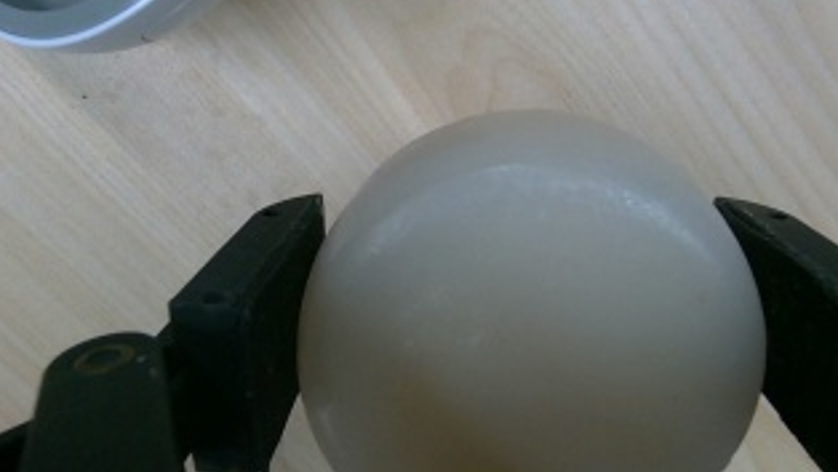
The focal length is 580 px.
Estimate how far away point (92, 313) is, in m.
0.19
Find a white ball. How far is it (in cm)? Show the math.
Location: (532, 337)
Endpoints: (302, 314), (759, 314)
Size in the image = 759 - 302 = 457 px
True size ≈ 6.0 cm
Distance from the camera = focal length × true size / size in the image = 580 × 6.0 / 457 = 7.6 cm
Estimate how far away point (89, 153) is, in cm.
18.1
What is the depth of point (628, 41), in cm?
18.3
